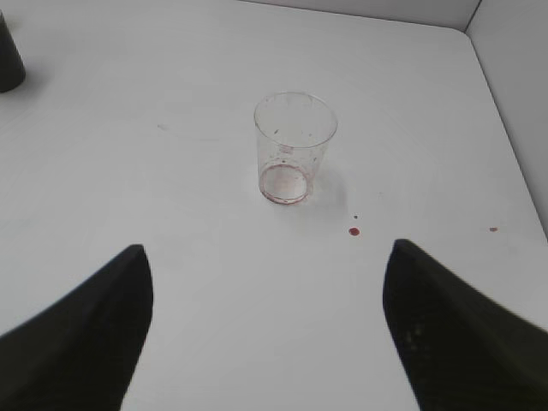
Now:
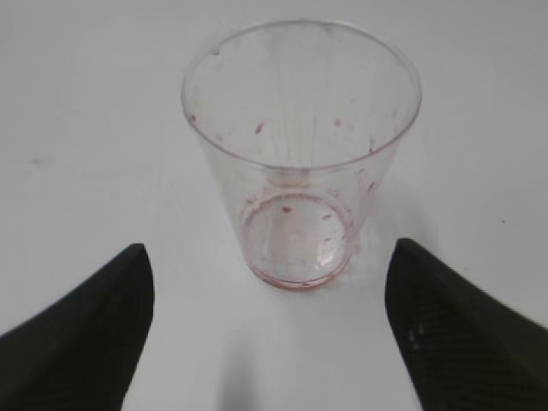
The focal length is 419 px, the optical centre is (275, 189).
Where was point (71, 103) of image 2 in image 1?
[177, 98]
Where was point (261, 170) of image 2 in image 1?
[277, 145]
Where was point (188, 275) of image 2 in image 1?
[233, 190]
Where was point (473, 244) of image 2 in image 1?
[363, 199]
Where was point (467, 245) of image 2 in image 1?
[360, 199]
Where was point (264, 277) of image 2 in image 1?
[267, 196]
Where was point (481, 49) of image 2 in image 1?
[402, 107]
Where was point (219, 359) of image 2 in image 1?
[244, 222]
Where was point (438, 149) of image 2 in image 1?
[361, 155]
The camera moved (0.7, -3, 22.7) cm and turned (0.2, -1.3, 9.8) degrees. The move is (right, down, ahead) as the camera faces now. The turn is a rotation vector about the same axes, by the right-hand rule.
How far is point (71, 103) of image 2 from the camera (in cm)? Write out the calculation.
Match in image 1: (177, 98)
Lens distortion: small
Corrected for the turn = (177, 98) rotated by (-0.2, 1.3, -9.8) degrees = (173, 117)
Parallax in x = 173 - 71 = 102 px
Pixels from centre = 173 - 275 = -102 px
Depth = (focal length * move right - pixels from centre * move ahead) / parallax = (419 * 0.7 - (-102) * 22.7) / 102 = (293.3 - (-2315.4)) / 102 = 2608.7 / 102 = 25.6 cm
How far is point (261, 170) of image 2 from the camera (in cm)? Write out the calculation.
Match in image 1: (277, 145)
Lens distortion: small
Corrected for the turn = (277, 145) rotated by (-0.2, 1.3, -9.8) degrees = (279, 146)
Parallax in y = 146 - 170 = -24 px
Pixels from centre = 146 - 189 = -43 px
Depth = (focal length * move down - pixels from centre * move ahead) / parallax = (419 * (-3) - (-43) * 22.7) / (-24) = (-1257 - (-976.1)) / (-24) = -280.9 / (-24) = 11.7 cm
